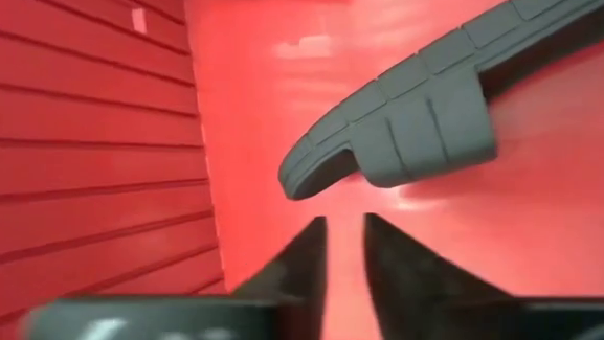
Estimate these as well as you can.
What's the distance from my viewpoint to the tilted slide near [419, 116]? I need it in centimetres. Roughly is fine.
Estimated at 16 cm.
Compared with the spot at [270, 204], is the spot at [12, 280] closer to the camera? (yes/no)
Yes
In terms of distance to the camera, which is greater: the spot at [590, 209] or the spot at [401, 115]?
The spot at [590, 209] lies farther out.
In this picture, how far from the camera is the spot at [108, 256]? I need it in centimetres. Roughly is fine.
24 cm or so.
What's the distance from my viewpoint to the spot at [496, 254]? I need it in centimetres. Roughly is fine.
23 cm from the camera.
Distance from camera to the spot at [23, 135]: does it exceed 40 cm? (yes/no)
No
Compute the norm of the vector from the spot at [590, 209] to the tilted slide near [419, 116]. I need it in centimetres. Roughly is fine.
About 14 cm, straight-line.
